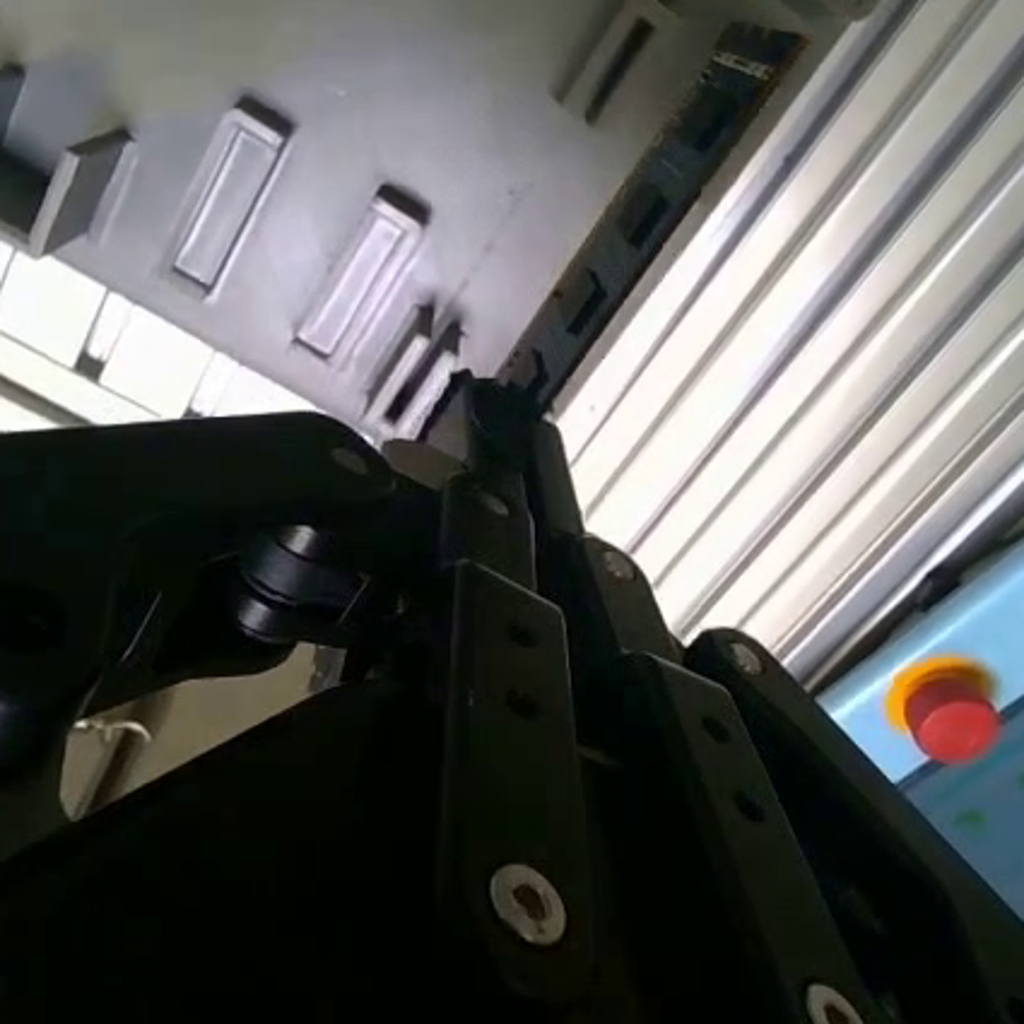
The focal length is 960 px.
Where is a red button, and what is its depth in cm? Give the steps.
Location: (948, 711)
Edges: (933, 681), (973, 760)
Apparent size = sqrt((973 - 933)^2 + (760 - 681)^2) = 89 px
Actual size ≈ 3.1 cm
Distance = focal length * actual size / apparent size = 960 * 3.1 / 89 = 33.4 cm
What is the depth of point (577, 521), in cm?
13.6
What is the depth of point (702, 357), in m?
0.319
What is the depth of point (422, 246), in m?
0.295
